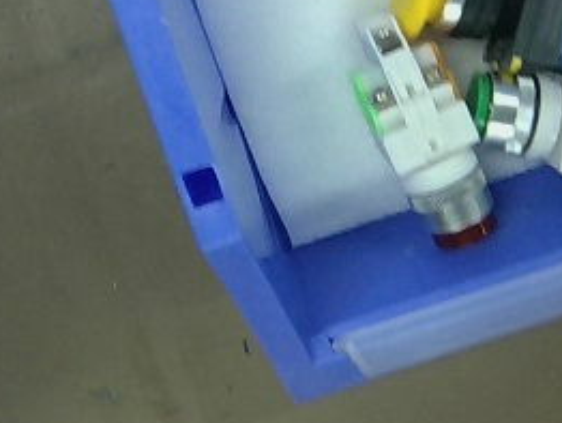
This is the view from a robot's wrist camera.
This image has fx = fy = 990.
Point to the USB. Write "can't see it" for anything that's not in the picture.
can't see it
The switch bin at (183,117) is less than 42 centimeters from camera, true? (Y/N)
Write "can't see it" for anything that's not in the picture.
Y.
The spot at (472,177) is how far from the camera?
33.7 centimeters.
